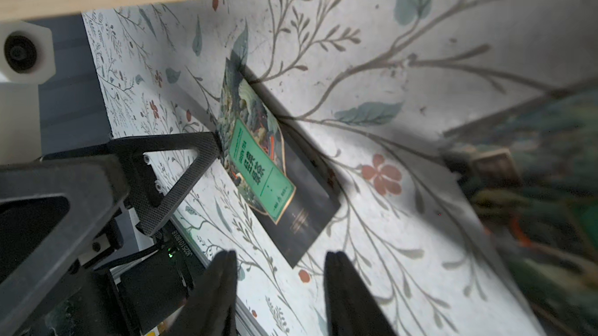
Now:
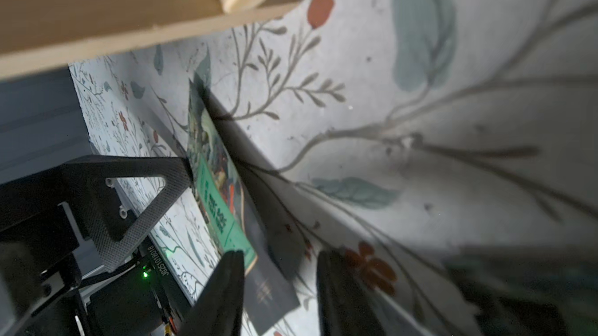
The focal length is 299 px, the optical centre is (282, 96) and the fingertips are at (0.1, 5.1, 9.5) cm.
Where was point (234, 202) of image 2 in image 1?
[275, 149]
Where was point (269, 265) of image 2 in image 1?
[307, 192]
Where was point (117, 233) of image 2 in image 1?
[155, 201]
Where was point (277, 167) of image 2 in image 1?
[305, 112]
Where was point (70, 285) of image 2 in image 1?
[114, 246]
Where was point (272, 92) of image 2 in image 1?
[302, 48]
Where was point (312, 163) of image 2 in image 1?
[334, 100]
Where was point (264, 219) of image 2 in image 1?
[303, 155]
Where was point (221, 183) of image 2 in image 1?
[261, 137]
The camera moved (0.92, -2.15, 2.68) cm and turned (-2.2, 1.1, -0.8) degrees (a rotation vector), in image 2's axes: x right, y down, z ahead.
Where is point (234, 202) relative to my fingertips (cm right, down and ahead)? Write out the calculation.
In image 1: (275, 149)
Lens distortion: small
With the camera's turn undone = (275, 149) rotated by (2.2, -1.1, 0.8) degrees = (269, 137)
Disparity in y = 137 - 202 = -65 px
Pixels from centre = 137 - 96 = 41 px
Depth = (focal length × move down - pixels from centre × move ahead) / disparity = (299 × (-2.15) - 41 × 2.68) / (-65) = (-642.85 - 109.88) / (-65) = -752.73 / (-65) = 11.6 cm
Right of the camera ≈ -1.9 cm
Down from the camera ≈ 3.8 cm
Offset = (right, down, depth) - fingertips = (-1.9, 3.8, 11.6) - (0.1, 5.1, 9.5) = (-2.0, -1.3, 2.1) cm
Is that point where the fingertips would close? no
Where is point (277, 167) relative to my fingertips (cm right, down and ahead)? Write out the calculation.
In image 1: (305, 112)
Lens distortion: small
With the camera's turn undone = (305, 112) rotated by (2.2, -1.1, 0.8) degrees = (299, 101)
Disparity in y = 101 - 167 = -66 px
Pixels from centre = 101 - 96 = 5 px
Depth = (focal length × move down - pixels from centre × move ahead) / disparity = (299 × (-2.15) - 5 × 2.68) / (-66) = (-642.85 - 13.4) / (-66) = -656.25 / (-66) = 9.9 cm
Right of the camera ≈ -0.2 cm
Down from the camera ≈ 2.2 cm
Offset = (right, down, depth) - fingertips = (-0.2, 2.2, 9.9) - (0.1, 5.1, 9.5) = (-0.3, -2.9, 0.4) cm
Is that point where the fingertips would close? no
